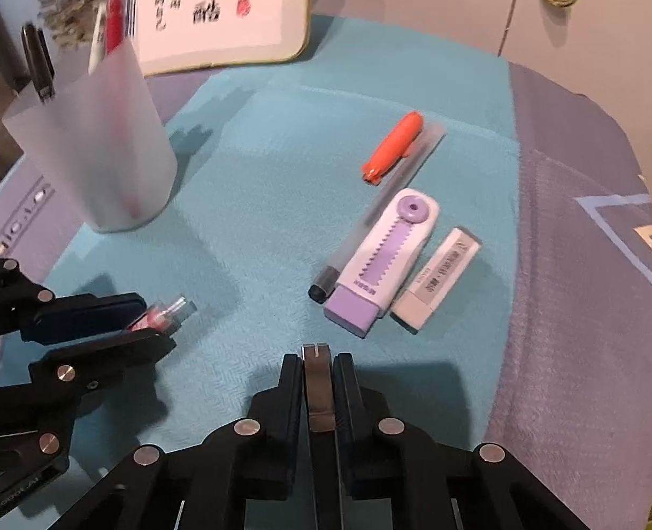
I'm wondering how far the pink pen near (163, 314) is from the flat metal strip near (321, 394). In m, please. Digits only.

0.078

how much deeper in the frame is the orange cap near (393, 148) than the pink pen near (163, 314)
In m, please. Digits only.

0.048

I'd like the distance from the camera to the purple eraser near (383, 261). In m, please. Digits only.

0.139

Quick one: depth of the flat metal strip near (321, 394)? In m, please. Digits only.

0.111

which one closer to camera, the spot at (435, 88) or the cup near (100, 153)?

cup near (100, 153)

Tell me how far into the scene the spot at (247, 189) sits, measured from the camera. In m, please. Digits only.

0.178

Compute the depth of the spot at (167, 392) in camera coordinates. In m, please. Digits only.

0.123

